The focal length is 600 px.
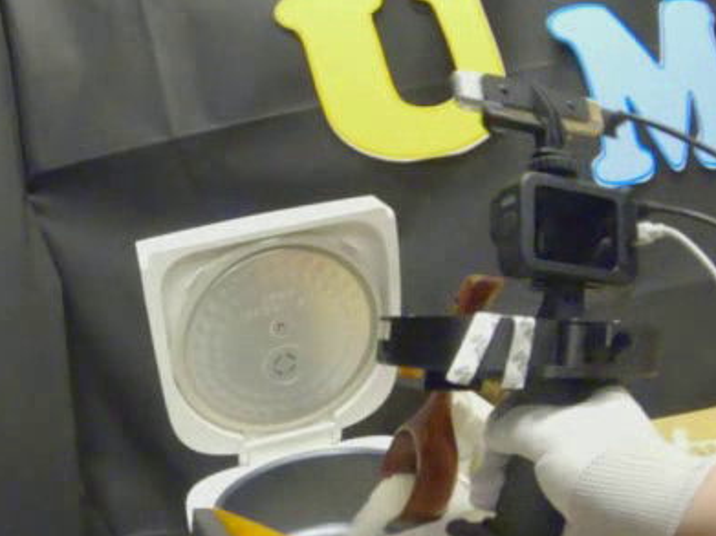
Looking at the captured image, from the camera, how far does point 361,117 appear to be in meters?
0.889

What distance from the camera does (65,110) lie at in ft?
3.015

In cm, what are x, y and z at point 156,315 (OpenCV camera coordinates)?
(-18.3, 5.0, 51.0)

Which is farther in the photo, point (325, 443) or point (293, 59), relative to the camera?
point (293, 59)

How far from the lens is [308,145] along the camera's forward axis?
90.6 cm

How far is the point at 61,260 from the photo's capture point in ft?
3.090

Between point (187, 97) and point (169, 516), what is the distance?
0.917 metres

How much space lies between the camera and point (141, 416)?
99.4cm

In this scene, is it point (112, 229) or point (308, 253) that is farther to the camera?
point (112, 229)

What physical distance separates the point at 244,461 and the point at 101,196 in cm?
60.0

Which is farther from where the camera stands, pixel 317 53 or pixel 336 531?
pixel 317 53

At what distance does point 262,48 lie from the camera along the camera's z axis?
0.894 metres

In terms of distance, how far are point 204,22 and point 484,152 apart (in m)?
0.518

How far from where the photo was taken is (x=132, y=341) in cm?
97.3

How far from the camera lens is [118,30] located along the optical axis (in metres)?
0.912

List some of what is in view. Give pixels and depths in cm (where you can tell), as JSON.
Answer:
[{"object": "white rice cooker", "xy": [244, 491], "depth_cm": 53.6}, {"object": "dark wooden spoon", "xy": [436, 449]}]

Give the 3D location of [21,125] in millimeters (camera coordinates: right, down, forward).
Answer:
(-608, -317, 931)

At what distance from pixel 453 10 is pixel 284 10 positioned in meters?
0.279
